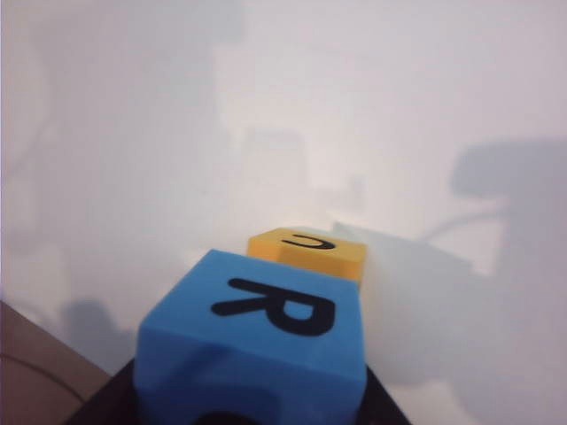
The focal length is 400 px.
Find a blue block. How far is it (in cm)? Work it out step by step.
Pixel: (256, 347)
Edge pixels: (138, 337), (362, 337)
Apparent size = 362 - 138 = 224 px
Real size ~ 5.0 cm
Depth = focal length * real size / apparent size = 400 * 5.0 / 224 = 8.9 cm
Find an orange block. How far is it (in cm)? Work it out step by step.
Pixel: (308, 251)
Edge pixels: (254, 235), (363, 265)
Apparent size = sqrt((363 - 254)**2 + (265 - 235)**2) = 113 px
Real size ~ 5.2 cm
Depth = focal length * real size / apparent size = 400 * 5.2 / 113 = 18.4 cm
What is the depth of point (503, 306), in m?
0.198
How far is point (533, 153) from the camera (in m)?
0.190
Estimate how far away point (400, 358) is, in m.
0.212
